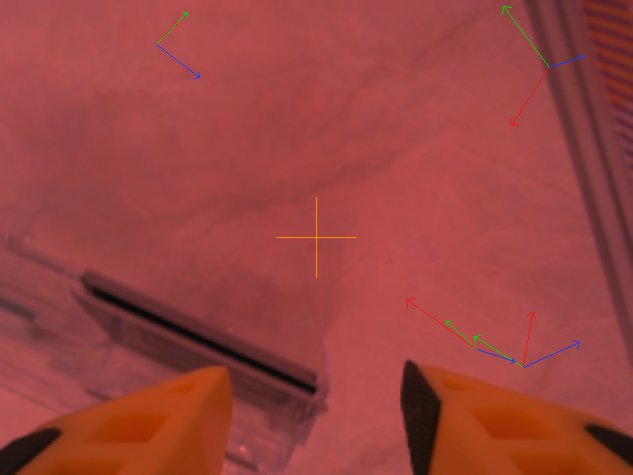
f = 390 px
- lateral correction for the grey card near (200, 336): left
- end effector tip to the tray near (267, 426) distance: 16.5 cm
